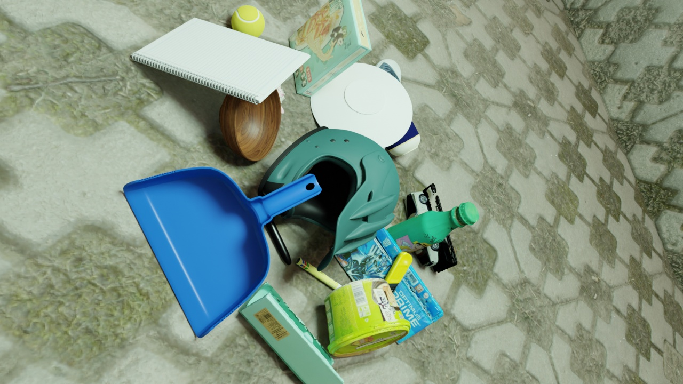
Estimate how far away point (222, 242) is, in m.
0.689
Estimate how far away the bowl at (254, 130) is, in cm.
86.2
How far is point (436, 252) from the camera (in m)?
1.062
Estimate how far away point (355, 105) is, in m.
1.048
